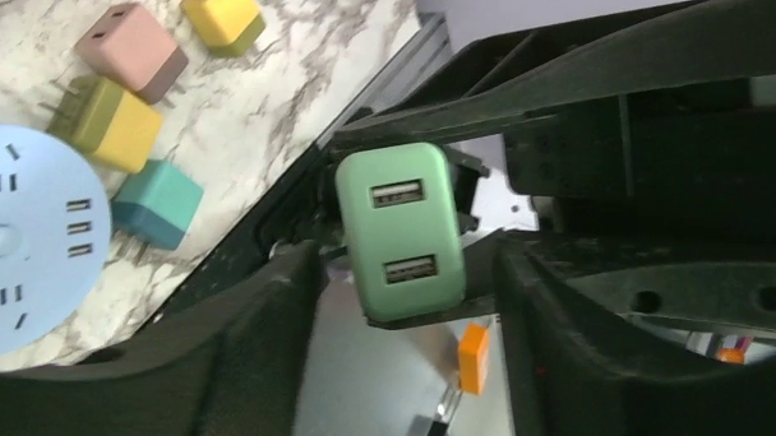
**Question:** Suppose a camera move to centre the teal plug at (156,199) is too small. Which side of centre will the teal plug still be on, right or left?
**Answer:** left

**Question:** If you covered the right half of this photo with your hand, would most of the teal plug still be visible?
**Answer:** yes

